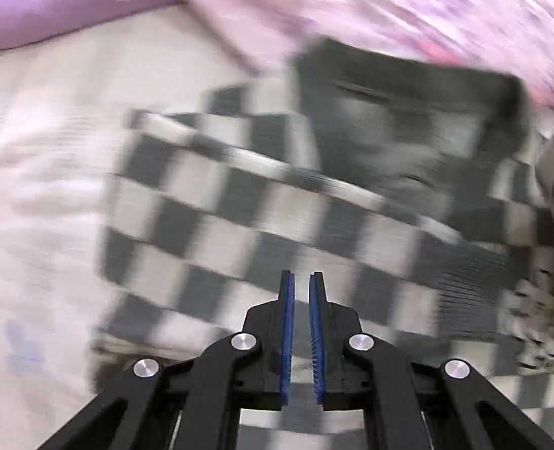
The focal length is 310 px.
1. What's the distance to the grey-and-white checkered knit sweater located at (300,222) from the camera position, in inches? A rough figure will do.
around 11 inches
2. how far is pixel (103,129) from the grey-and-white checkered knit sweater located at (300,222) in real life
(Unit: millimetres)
around 261 millimetres
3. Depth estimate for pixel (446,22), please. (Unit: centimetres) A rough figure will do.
around 23 centimetres
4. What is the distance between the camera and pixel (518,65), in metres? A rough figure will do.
around 0.21 metres
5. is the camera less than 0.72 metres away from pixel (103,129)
yes
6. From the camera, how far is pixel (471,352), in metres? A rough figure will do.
around 0.24 metres
